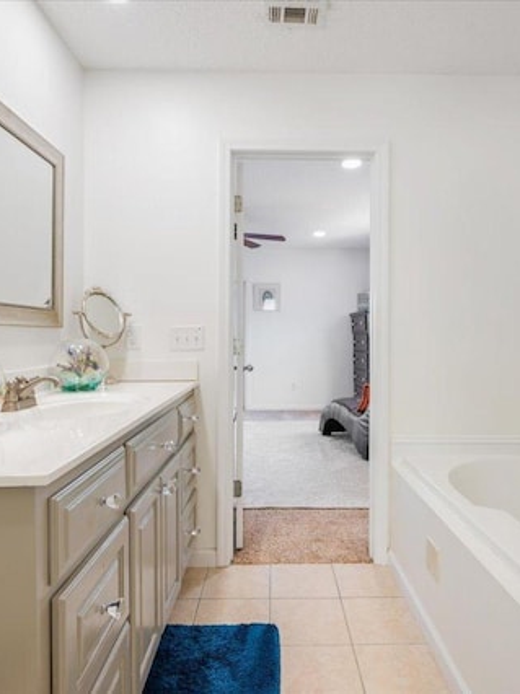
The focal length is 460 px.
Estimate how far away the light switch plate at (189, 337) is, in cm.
225.2
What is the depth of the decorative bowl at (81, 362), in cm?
186.9
